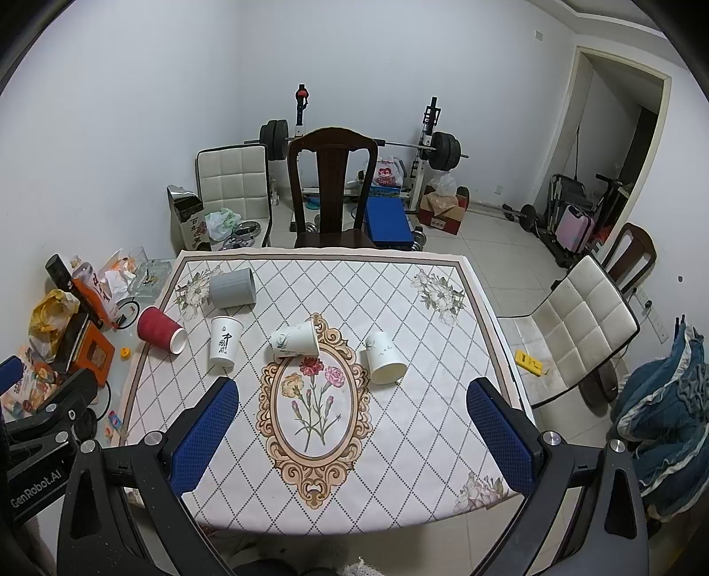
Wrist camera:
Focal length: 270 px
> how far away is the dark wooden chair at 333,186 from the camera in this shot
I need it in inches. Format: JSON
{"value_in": 48.8}
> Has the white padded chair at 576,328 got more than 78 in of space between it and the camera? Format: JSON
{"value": false}
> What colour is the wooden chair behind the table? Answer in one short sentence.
The wooden chair is dark brown.
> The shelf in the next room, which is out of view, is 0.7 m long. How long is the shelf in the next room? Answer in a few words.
0.7 m long
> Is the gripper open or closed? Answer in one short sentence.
The gripper is open.
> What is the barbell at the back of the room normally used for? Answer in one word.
Weightlifting
